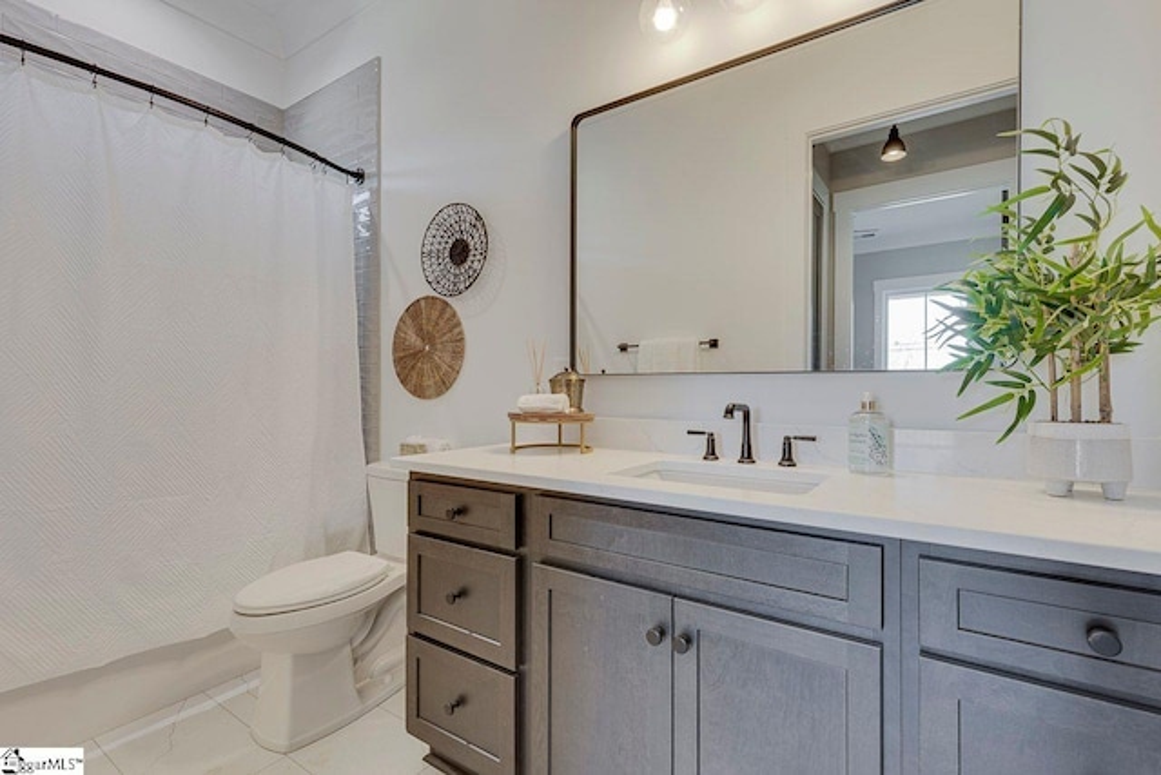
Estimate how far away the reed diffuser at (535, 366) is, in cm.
188.2
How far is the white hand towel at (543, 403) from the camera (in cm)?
153.3
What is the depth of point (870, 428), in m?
1.229
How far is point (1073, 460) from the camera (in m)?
0.921
